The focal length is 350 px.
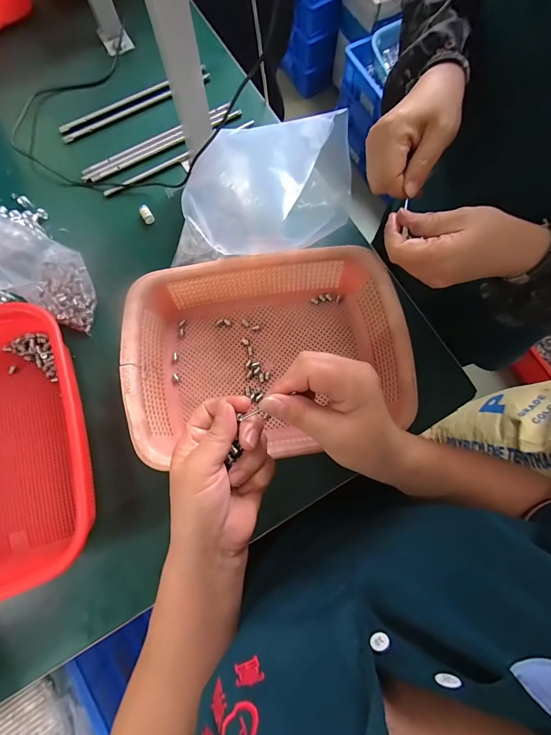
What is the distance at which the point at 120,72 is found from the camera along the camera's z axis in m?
0.55

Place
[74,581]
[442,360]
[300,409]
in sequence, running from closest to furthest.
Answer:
[300,409], [74,581], [442,360]

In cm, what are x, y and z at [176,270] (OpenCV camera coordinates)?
(-11.1, -10.8, 39.1)

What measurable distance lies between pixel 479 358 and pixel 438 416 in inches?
5.18

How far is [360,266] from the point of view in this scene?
40.3cm

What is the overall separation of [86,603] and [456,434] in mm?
1001

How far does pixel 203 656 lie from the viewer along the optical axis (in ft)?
0.85

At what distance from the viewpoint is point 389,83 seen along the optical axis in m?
0.34

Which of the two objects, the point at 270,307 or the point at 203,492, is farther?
the point at 270,307

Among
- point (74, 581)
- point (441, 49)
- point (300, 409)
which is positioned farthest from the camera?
point (74, 581)

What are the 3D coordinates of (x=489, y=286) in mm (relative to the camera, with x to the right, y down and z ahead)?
(202, -76, 331)

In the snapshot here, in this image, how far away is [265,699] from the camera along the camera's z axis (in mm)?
201

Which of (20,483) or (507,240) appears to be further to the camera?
(20,483)

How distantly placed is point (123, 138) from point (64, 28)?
263 millimetres

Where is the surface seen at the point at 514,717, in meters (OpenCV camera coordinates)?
(0.098, 0.143, 0.144)

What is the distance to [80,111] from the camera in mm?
538

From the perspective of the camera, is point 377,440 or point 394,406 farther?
point 394,406

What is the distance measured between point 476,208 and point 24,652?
61.1cm

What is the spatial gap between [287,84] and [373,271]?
1.67 m

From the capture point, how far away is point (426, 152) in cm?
29.4

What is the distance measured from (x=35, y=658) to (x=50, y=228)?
1.711 ft

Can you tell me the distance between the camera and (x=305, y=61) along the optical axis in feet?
4.82

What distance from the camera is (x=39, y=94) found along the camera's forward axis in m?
0.55
